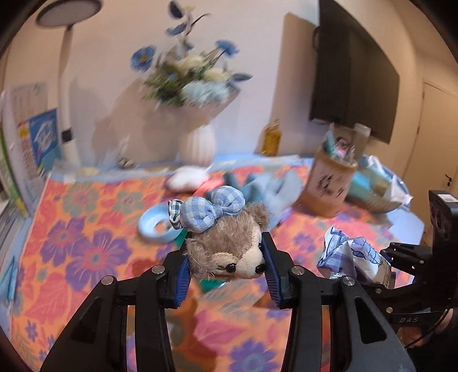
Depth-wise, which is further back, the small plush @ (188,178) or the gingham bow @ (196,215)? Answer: The small plush
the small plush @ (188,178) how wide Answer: About 3.1 inches
